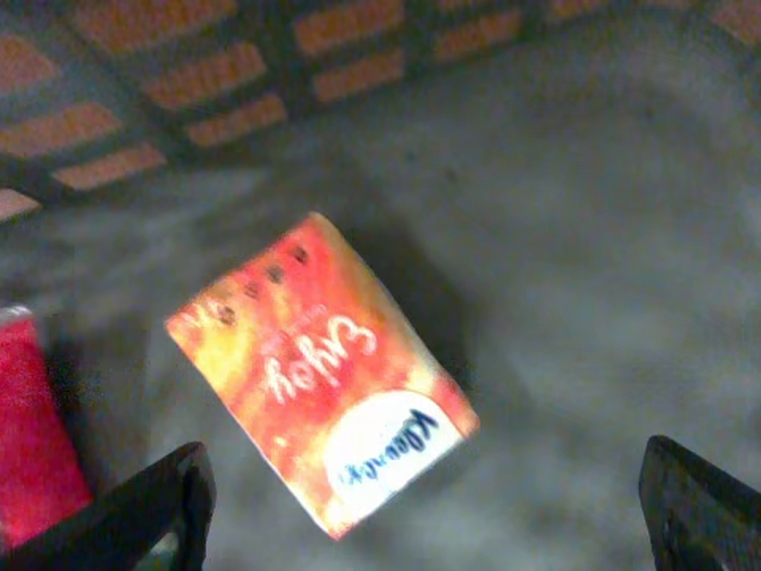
Distance between end-effector fingertips and the red snack bag near [5, 486], in mm?

117mm

